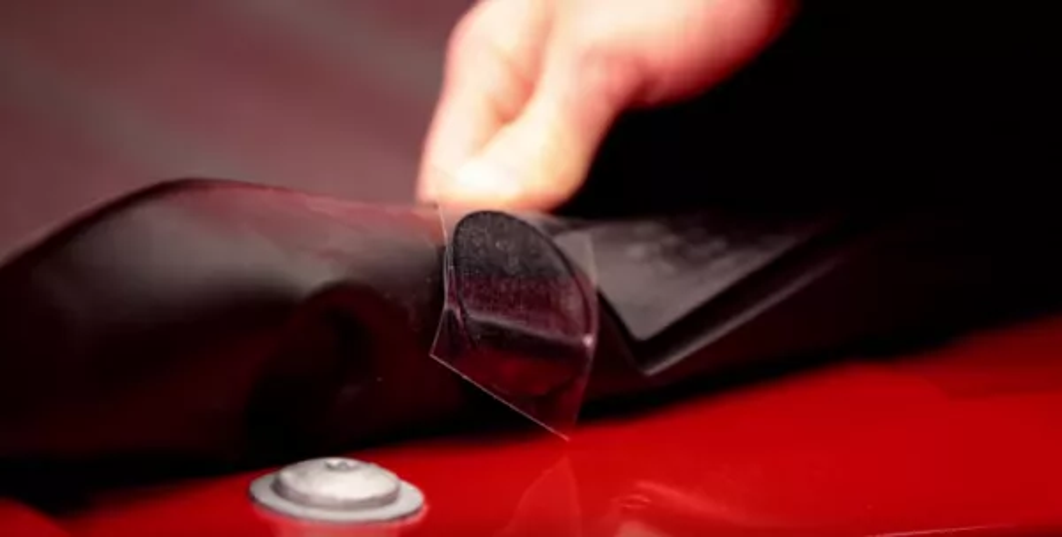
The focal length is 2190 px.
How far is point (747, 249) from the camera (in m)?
0.397
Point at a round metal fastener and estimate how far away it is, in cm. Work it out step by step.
Location: (337, 491)
Endpoints: (252, 486), (423, 497)
Apparent span = sqrt((423 - 252)^2 + (497 - 486)^2) = 171 px
True span: about 2.5 cm
Distance from the camera = focal length * true span / apparent span = 2190 * 2.5 / 171 = 32.0 cm
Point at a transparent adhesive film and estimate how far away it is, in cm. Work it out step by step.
Location: (519, 311)
Endpoints: (491, 211), (556, 433)
Apparent span = sqrt((556 - 491)^2 + (433 - 211)^2) = 231 px
True span: about 3.9 cm
Distance from the camera = focal length * true span / apparent span = 2190 * 3.9 / 231 = 37.0 cm
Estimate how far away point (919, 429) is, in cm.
37.4
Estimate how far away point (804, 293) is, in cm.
39.6
